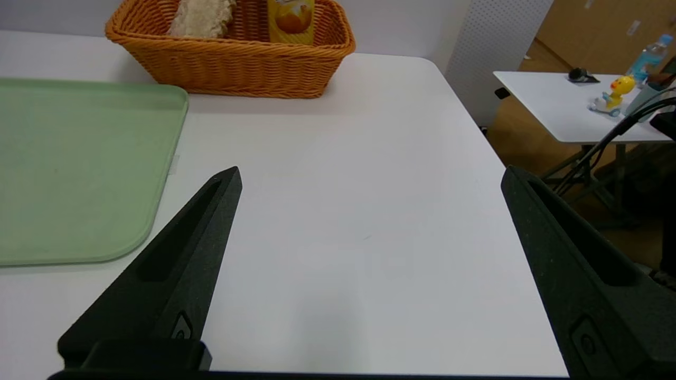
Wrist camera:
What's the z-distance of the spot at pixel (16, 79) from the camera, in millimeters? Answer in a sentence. That's 417 millimeters.
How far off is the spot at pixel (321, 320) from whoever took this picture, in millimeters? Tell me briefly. Around 268 millimeters.
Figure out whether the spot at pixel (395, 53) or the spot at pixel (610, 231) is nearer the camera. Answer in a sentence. The spot at pixel (395, 53) is nearer the lens.
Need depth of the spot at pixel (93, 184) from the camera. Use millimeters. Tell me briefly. Approximately 334 millimeters.
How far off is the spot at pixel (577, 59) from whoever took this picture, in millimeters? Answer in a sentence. Its depth is about 2675 millimeters.
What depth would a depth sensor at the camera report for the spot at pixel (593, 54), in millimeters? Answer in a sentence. It's about 2549 millimeters away.
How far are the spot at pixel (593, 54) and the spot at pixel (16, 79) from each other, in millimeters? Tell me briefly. Close to 3255 millimeters.
